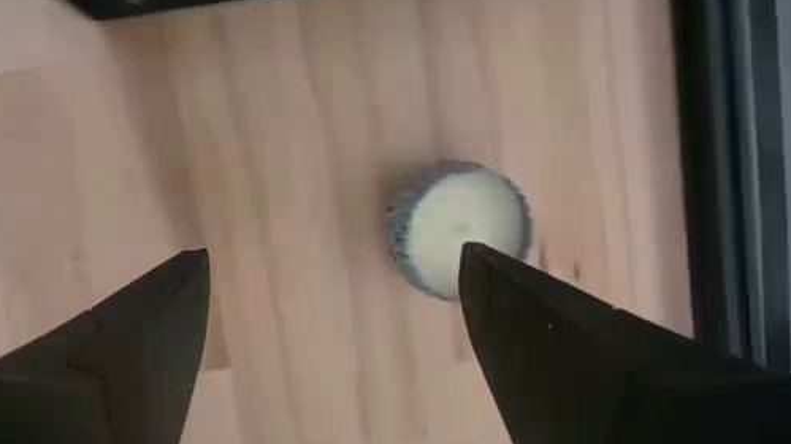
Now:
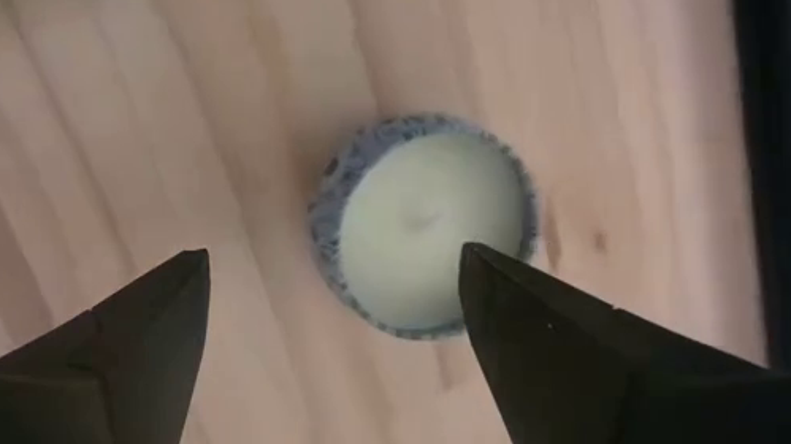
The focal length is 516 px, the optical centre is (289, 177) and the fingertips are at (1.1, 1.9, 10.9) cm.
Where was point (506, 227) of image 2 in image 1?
[511, 240]
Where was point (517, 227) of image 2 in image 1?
[518, 241]
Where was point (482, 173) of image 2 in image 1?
[499, 202]
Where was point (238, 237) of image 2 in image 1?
[338, 237]
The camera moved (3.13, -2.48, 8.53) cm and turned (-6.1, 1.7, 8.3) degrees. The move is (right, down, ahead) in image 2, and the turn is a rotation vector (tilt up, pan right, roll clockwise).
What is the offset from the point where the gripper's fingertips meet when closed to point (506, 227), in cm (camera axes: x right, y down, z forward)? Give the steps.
Same point in image 1: (511, 240)
Lens distortion: small
Without the rotation = (511, 240) rotated by (6.1, -1.7, -8.3) degrees = (495, 154)
Shift in y = 154 - 227 = -73 px
Pixels from centre = 154 - 177 = -23 px
Depth = (focal length * move down - pixels from centre * move ahead) / shift = (516 * (-2.48) - (-23) * 8.53) / (-73) = (-1279.68 - (-196.19)) / (-73) = -1083.49 / (-73) = 14.8 cm
Right of the camera = (x - centre x) * depth / focal length = (506 - 289) * 14.8 / 516 = 6.2 cm
Down from the camera = (y - centre y) * depth / focal length = (227 - 177) * 14.8 / 516 = 1.4 cm
From the fingertips = (right, down, depth) - fingertips = (6.2, 1.4, 14.8) - (1.1, 1.9, 10.9) = (5.1, -0.5, 3.9) cm
Between the fingers? no
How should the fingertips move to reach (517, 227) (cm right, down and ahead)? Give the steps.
Same point in image 1: (518, 241)
Lens distortion: small
Without the rotation = (518, 241) rotated by (6.1, -1.7, -8.3) degrees = (502, 153)
Shift in y = 153 - 227 = -74 px
Pixels from centre = 153 - 177 = -24 px
Depth = (focal length * move down - pixels from centre * move ahead) / shift = (516 * (-2.48) - (-24) * 8.53) / (-74) = (-1279.68 - (-204.72)) / (-74) = -1074.96 / (-74) = 14.5 cm
Right of the camera = (x - centre x) * depth / focal length = (517 - 289) * 14.5 / 516 = 6.4 cm
Down from the camera = (y - centre y) * depth / focal length = (227 - 177) * 14.5 / 516 = 1.4 cm
From the fingertips = (right, down, depth) - fingertips = (6.4, 1.4, 14.5) - (1.1, 1.9, 10.9) = (5.3, -0.5, 3.6) cm
Between the fingers? no
